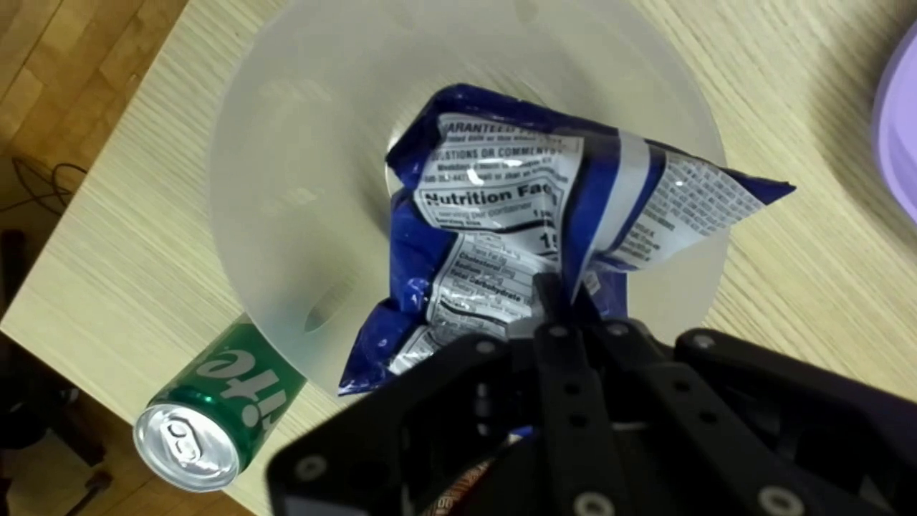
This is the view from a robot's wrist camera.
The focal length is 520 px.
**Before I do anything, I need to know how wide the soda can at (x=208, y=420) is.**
0.054 metres

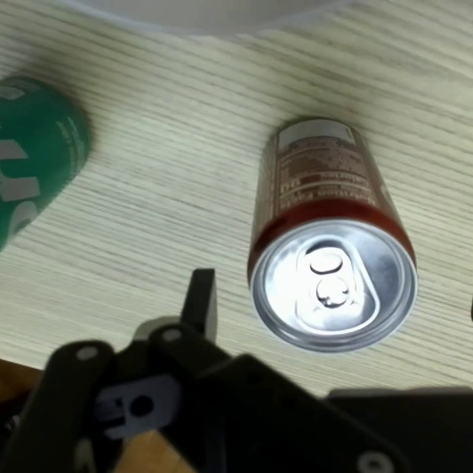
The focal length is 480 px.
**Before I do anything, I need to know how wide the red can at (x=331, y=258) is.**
0.048 metres

